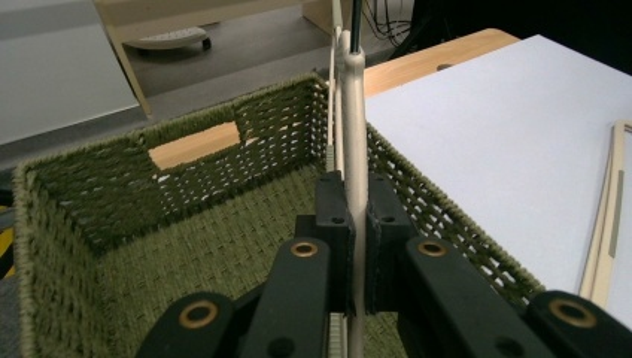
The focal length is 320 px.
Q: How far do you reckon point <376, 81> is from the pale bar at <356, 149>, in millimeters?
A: Looks like 513 mm.
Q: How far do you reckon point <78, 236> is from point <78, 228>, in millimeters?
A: Looks like 9 mm.
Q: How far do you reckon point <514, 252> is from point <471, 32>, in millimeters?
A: Looks like 1308 mm.
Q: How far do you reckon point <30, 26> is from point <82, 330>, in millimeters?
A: Looks like 1159 mm.
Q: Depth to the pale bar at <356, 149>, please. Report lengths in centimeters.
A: I'd say 8.8 cm.
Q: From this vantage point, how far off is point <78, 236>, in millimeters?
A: Looks like 275 mm.
